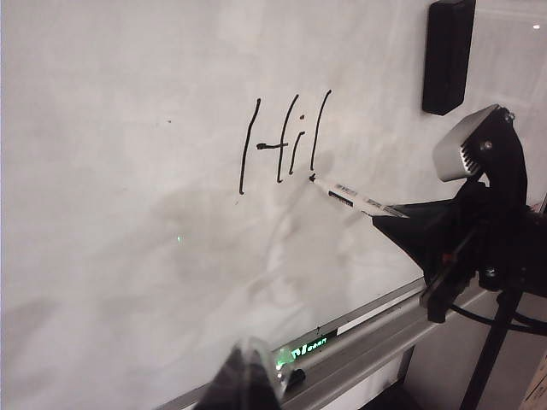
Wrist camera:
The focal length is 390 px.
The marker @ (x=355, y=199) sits 36.7cm from the camera.
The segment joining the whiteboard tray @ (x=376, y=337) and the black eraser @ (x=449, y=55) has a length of 40.1cm.
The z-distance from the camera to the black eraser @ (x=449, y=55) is 41.9cm.
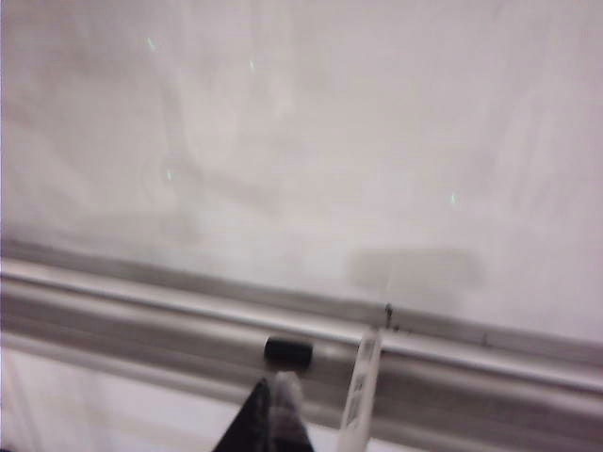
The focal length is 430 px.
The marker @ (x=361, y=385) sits 25.6cm from the camera.
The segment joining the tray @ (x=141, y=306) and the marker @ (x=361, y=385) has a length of 20.0cm.
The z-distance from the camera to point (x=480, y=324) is 28.4cm.
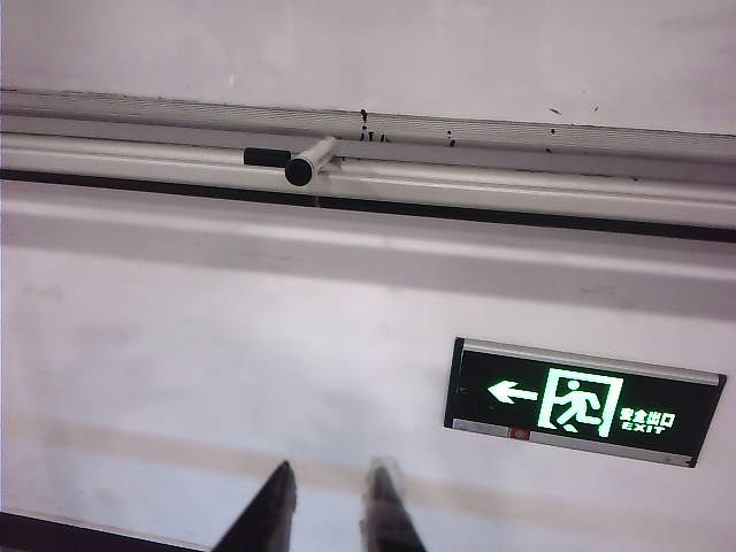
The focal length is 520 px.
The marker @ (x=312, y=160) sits 28.6cm from the camera.
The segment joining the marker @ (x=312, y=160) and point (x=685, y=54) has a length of 25.0cm.
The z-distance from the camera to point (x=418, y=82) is 36.9cm.
